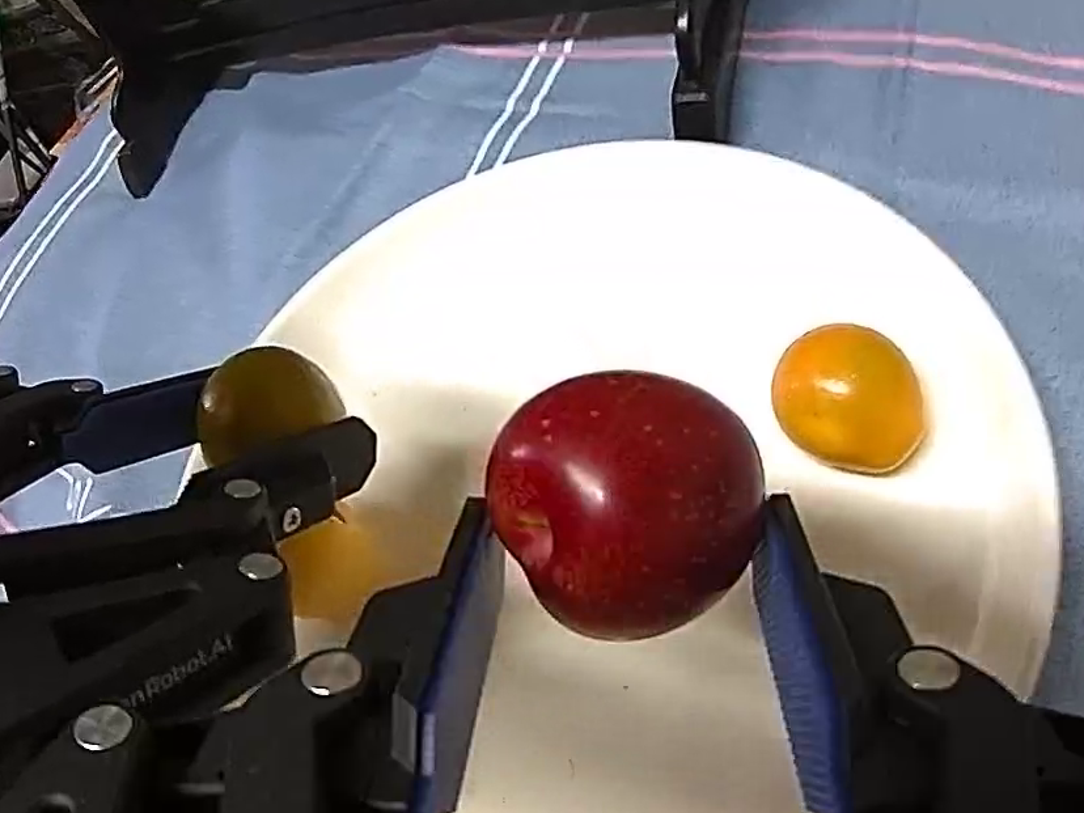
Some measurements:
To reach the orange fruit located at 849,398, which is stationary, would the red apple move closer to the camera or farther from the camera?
Farther.

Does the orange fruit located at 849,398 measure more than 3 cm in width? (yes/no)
Yes.

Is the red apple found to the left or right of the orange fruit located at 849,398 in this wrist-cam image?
Left.

